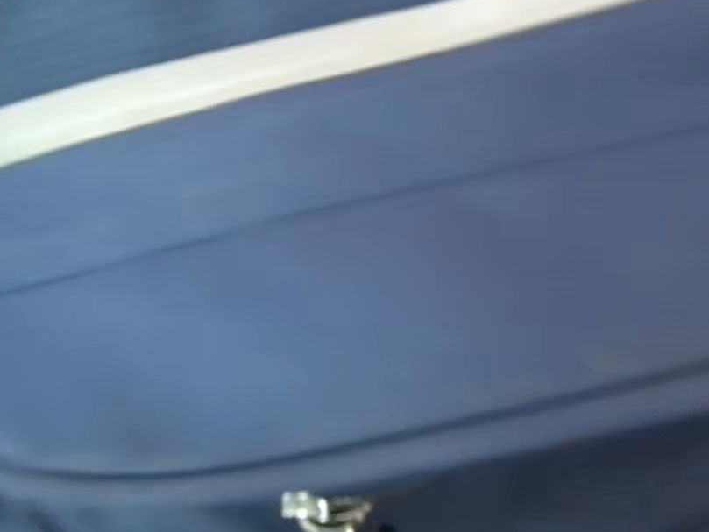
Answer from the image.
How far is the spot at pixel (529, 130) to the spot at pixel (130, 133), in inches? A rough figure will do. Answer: about 2 in
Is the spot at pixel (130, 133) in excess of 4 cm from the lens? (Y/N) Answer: Y
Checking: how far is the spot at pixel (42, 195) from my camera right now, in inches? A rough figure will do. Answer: about 3 in
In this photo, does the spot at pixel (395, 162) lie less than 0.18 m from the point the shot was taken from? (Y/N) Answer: Y
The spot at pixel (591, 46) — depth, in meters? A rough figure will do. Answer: about 0.09 m
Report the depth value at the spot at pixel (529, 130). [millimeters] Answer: about 86 mm
